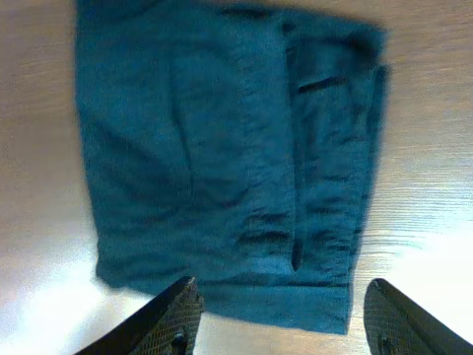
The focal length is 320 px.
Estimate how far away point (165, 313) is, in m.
0.071
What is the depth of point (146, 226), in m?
0.350
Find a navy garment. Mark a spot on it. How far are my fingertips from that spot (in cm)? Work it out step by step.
Where the fingertips would meet: pixel (281, 293), depth: about 9.5 cm
Navy garment: pixel (231, 90), depth: about 30.0 cm
Forward = object depth - fingertip depth = 30.0 - 9.5 = 20.5 cm
Right of the fingertips: about -4.7 cm
Down from the fingertips: about -11.5 cm
Straight-line distance = sqrt(forward^2 + right^2 + down^2) = sqrt(20.5^2 + (-4.7)^2 + (-11.5)^2) = 24.0 cm
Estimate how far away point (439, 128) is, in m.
0.275
